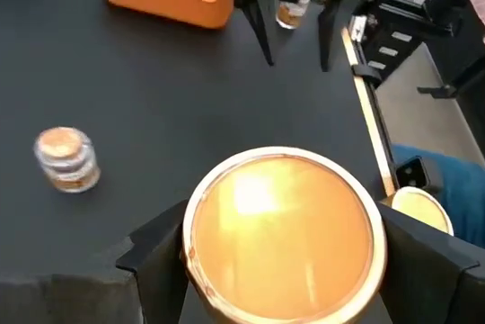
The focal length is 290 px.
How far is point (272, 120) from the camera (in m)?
0.40
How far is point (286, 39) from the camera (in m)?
0.49
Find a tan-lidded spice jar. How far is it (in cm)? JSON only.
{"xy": [64, 152], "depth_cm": 23.3}
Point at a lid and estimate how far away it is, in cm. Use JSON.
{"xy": [286, 252], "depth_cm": 9.3}
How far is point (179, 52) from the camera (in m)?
0.40
